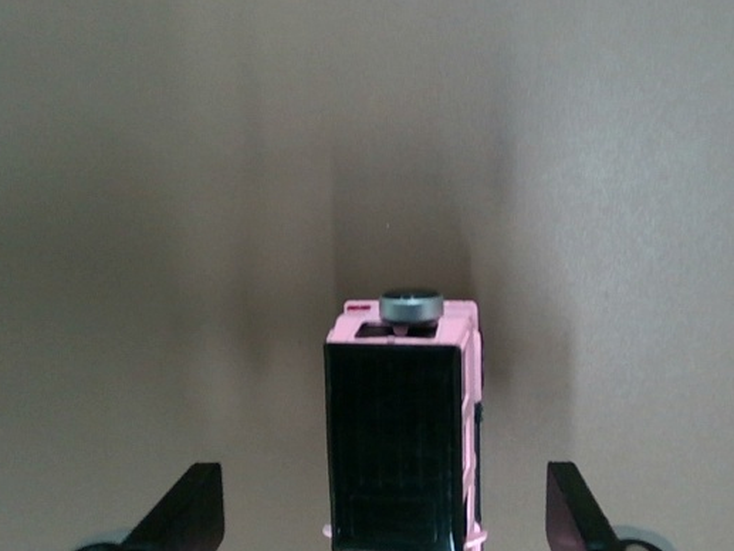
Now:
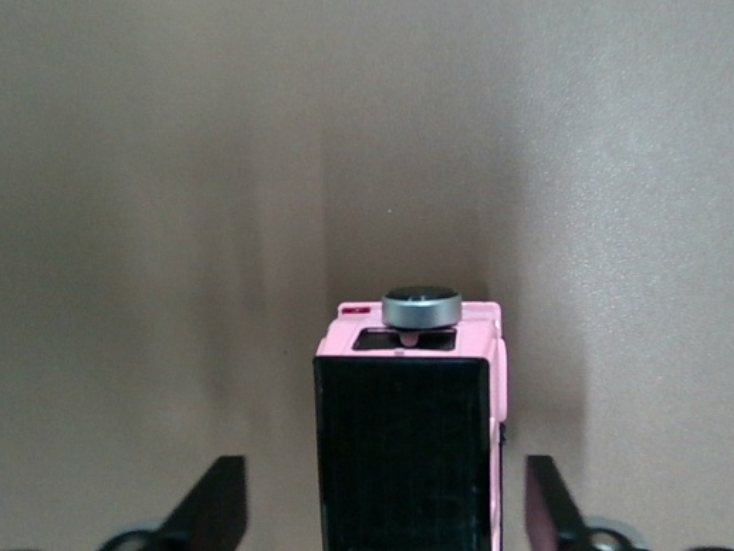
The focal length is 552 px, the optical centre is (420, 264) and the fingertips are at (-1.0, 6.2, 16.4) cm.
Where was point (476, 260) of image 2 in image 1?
[469, 255]
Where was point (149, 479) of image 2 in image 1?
[186, 448]
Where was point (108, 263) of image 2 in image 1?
[150, 264]
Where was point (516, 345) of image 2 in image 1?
[505, 327]
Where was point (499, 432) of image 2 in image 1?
[474, 407]
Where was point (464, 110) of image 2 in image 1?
[462, 114]
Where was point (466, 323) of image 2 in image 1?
[446, 318]
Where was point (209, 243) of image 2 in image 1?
[235, 245]
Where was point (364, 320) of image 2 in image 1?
[364, 315]
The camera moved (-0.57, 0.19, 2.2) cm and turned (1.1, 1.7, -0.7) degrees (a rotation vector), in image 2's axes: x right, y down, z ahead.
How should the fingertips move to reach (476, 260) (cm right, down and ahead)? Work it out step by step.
In image 1: (469, 255)
Lens distortion: small
With the camera's turn undone = (469, 255) rotated by (-1.1, -1.7, 0.7) degrees = (453, 266)
Shift in x = 453 - 476 = -23 px
Pixels from centre = 453 - 420 = 33 px
Depth = (focal length * move right - pixels from centre * move ahead) / shift = (552 * (-0.57) - 33 * 2.2) / (-23) = (-314.64 - 72.6) / (-23) = -387.24 / (-23) = 16.8 cm
Right of the camera = (x - centre x) * depth / focal length = (476 - 420) * 16.8 / 552 = 1.7 cm
Down from the camera = (y - centre y) * depth / focal length = (260 - 264) * 16.8 / 552 = -0.1 cm
Offset = (right, down, depth) - fingertips = (1.7, -0.1, 16.8) - (-1.0, 6.2, 16.4) = (2.7, -6.3, 0.4) cm
Is that point where the fingertips would close? no
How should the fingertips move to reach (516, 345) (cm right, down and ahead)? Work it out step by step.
In image 1: (505, 327)
Lens distortion: small
With the camera's turn undone = (505, 327) rotated by (-1.1, -1.7, 0.7) degrees = (488, 338)
Shift in x = 488 - 516 = -28 px
Pixels from centre = 488 - 420 = 68 px
Depth = (focal length * move right - pixels from centre * move ahead) / shift = (552 * (-0.57) - 68 * 2.2) / (-28) = (-314.64 - 149.6) / (-28) = -464.24 / (-28) = 16.6 cm
Right of the camera = (x - centre x) * depth / focal length = (516 - 420) * 16.6 / 552 = 2.9 cm
Down from the camera = (y - centre y) * depth / focal length = (345 - 264) * 16.6 / 552 = 2.4 cm
Offset = (right, down, depth) - fingertips = (2.9, 2.4, 16.6) - (-1.0, 6.2, 16.4) = (3.9, -3.8, 0.2) cm
Is that point where the fingertips would close? no
